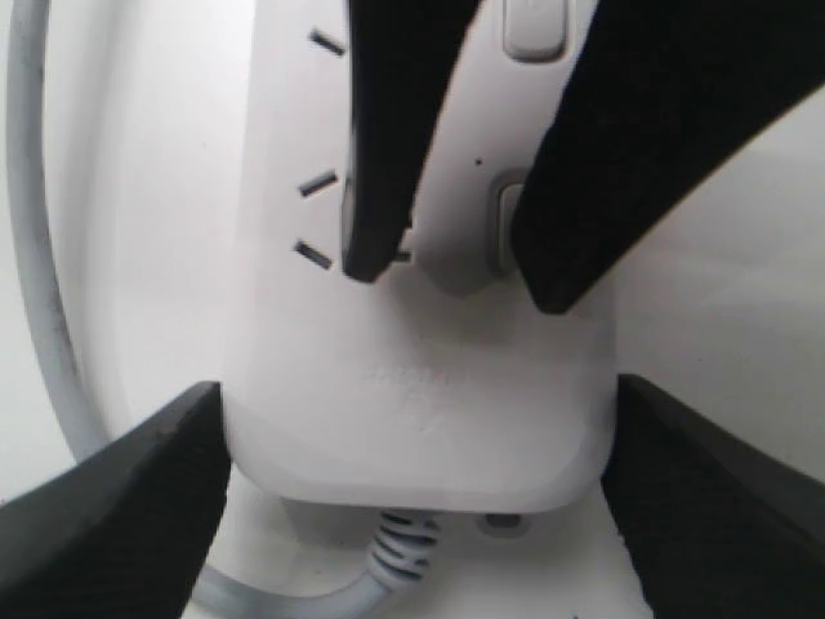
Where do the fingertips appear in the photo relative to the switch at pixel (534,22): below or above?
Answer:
below
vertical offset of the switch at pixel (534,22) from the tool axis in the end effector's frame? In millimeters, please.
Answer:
up by 75 millimeters
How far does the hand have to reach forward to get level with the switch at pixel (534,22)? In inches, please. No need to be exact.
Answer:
approximately 1 inch
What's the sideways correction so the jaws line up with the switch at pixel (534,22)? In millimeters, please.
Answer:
right by 21 millimeters
